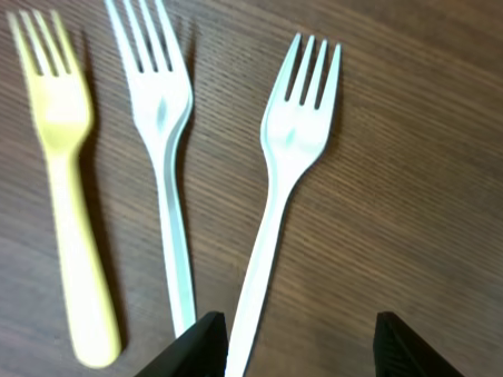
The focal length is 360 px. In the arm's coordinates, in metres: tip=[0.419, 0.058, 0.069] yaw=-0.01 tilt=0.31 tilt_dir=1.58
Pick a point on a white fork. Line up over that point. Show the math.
White fork: pixel (295, 122)
Going straight down, the gripper lands at: (303, 248)
Gap right in the picture ≈ -0.004 m
Gap up in the picture ≈ 0.058 m
Picture right, in the arm's axes = (cos(yaw), sin(yaw)) = (cos(-0.01), sin(-0.01)) = (1.000, -0.010)
Picture up, in the arm's axes = (-sin(yaw), cos(yaw)) = (0.010, 1.000)
Move = gap right · picture right + gap up · picture up = -0.004 · (1.000, -0.010) + 0.058 · (0.010, 1.000) = (-0.003, 0.058) m
Goal = tip + move = (0.419, 0.058) + (-0.003, 0.058) = (0.416, 0.116) m
Distance to move = √((-0.003)² + 0.058²) = 0.058 m
Lined up already (within 0.02 m)? 0.058 ≥ 0.02, so no
